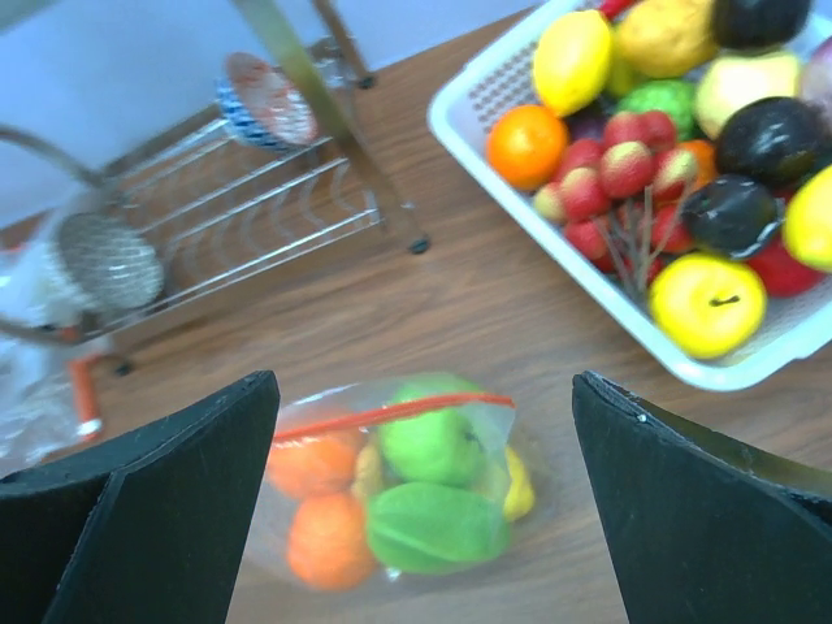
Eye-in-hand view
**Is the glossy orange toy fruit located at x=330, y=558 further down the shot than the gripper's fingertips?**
Yes.

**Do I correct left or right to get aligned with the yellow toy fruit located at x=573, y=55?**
Right.

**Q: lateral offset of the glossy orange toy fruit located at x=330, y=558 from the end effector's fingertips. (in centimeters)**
Left by 6.3 cm.

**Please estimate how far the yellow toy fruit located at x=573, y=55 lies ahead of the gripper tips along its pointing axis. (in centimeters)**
Approximately 36.5 cm.

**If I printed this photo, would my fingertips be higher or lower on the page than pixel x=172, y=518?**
Higher.

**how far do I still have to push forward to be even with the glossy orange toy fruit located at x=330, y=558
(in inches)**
Approximately 0.5 in.

